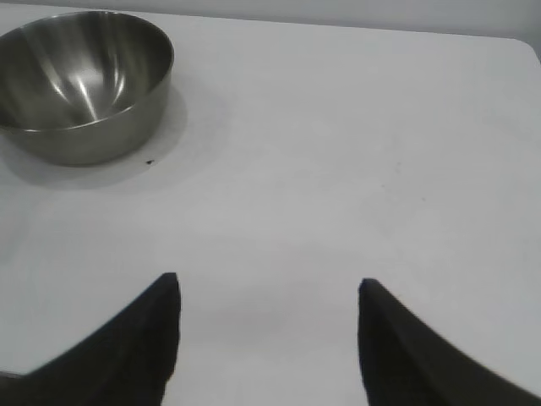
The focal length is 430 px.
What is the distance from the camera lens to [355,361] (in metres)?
0.32

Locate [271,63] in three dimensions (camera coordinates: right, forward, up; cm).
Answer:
(-0.2, 58.0, 17.4)

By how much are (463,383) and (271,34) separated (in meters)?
0.62

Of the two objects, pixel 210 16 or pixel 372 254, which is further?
pixel 210 16

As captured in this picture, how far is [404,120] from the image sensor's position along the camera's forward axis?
49.9cm

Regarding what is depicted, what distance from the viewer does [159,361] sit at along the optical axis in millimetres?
100

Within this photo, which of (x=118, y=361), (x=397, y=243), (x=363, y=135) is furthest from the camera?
(x=363, y=135)

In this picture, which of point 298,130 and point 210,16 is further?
point 210,16

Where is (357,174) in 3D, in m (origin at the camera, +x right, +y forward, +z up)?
(0.086, 0.443, 0.020)

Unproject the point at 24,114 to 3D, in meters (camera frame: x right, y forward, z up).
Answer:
(-0.267, 0.470, 0.085)

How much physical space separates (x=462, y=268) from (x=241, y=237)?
0.630ft

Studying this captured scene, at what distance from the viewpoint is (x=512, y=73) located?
1.827 ft

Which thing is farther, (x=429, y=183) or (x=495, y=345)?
(x=429, y=183)

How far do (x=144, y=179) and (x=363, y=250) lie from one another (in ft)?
0.75

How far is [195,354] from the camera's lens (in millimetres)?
324

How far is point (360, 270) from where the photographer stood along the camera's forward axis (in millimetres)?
369

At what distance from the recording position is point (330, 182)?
437mm

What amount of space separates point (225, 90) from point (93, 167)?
184 mm

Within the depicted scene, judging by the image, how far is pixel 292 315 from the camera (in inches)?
13.47

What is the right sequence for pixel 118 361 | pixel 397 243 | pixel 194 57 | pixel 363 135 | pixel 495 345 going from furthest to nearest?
pixel 194 57 → pixel 363 135 → pixel 397 243 → pixel 495 345 → pixel 118 361

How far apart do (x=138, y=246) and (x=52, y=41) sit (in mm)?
273

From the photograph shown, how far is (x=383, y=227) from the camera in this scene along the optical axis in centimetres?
39.8

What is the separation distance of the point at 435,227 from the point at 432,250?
0.087 feet
